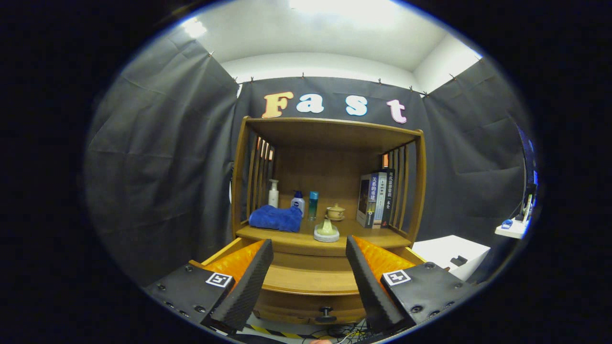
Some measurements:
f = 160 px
Input: Distance from the countertop at (378, 238) to the lidded cup at (335, 211)? Report lengths in cm.
Output: I'd say 25.5 cm.
Input: Is it the drawer at (311, 279) or the countertop at (378, 238) that's closer to the camera?
Output: The drawer is nearer.
Input: Along the viewing direction, how far away is the lidded cup at (335, 211)? Report lengths in cm.
Output: 66.6 cm.
Input: The drawer at (311, 279) to point (210, 162), how far? Report lengths in cm.
Output: It's about 115.5 cm.
Input: Work out which of point (326, 113) and point (358, 236) is closer to the camera.
Output: The closer one is point (358, 236).
Input: Which is closer: point (306, 207), point (284, 92)?
Output: Point (306, 207), I think.
